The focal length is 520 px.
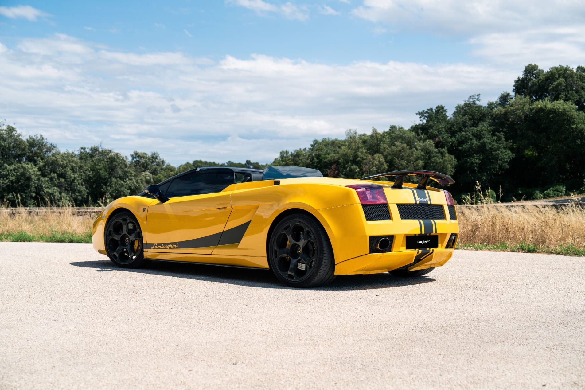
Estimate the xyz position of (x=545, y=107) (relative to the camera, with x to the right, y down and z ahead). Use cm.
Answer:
(2677, -926, 5488)

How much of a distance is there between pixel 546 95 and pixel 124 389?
6924cm

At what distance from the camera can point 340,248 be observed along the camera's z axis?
502cm

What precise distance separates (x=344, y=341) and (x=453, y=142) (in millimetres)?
64656

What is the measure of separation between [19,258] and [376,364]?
7456mm

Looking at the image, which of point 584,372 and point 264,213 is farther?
point 264,213

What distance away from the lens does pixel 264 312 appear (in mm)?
4270

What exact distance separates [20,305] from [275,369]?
3043 millimetres

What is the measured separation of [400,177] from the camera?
5.32 metres

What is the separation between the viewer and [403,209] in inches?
208

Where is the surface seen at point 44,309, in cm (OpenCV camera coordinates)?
(-219, 100, 457)

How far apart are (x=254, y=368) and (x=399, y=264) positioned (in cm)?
275

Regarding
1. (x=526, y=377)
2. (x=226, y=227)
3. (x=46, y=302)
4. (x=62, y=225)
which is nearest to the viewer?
(x=526, y=377)

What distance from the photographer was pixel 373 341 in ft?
11.2

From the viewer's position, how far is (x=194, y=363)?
119 inches

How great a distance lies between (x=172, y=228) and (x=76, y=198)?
66.6m

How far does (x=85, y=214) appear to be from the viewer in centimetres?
1542

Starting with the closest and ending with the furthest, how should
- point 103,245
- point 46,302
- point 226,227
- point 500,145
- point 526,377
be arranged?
point 526,377, point 46,302, point 226,227, point 103,245, point 500,145

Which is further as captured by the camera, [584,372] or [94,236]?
[94,236]

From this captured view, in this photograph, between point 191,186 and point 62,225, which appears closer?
point 191,186

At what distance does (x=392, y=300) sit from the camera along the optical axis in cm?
477

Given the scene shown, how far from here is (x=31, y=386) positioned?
2701 millimetres

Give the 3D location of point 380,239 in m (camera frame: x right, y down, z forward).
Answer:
(0.85, 0.43, 5.00)
